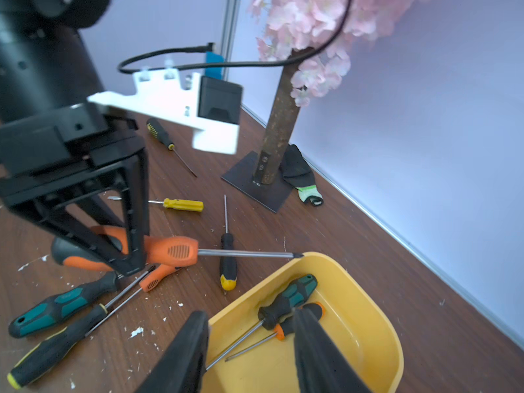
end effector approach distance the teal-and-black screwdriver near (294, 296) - 16.3cm
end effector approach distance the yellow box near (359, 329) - 14.4cm
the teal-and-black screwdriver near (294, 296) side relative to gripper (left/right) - Right
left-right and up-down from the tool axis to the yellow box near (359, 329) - Right 16.7cm, down 21.2cm
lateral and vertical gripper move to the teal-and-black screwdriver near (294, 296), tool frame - Right 7.3cm, down 17.2cm
